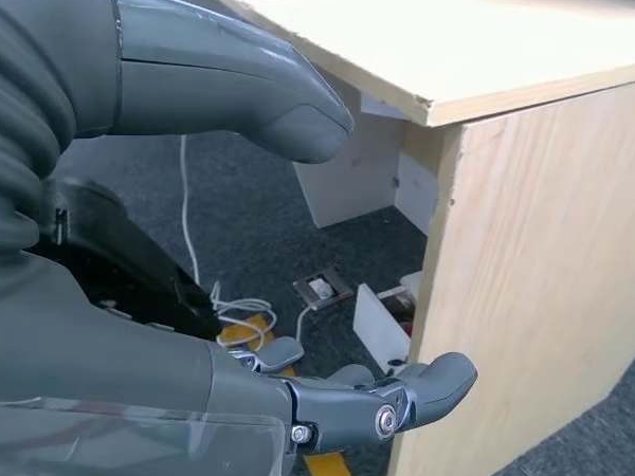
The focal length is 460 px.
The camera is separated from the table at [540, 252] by 406 millimetres.
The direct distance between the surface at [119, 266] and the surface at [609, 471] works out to 924 millimetres.
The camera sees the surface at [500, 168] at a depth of 307 millimetres.
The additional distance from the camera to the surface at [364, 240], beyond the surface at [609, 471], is 532 millimetres.
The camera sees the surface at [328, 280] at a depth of 1212 millimetres.
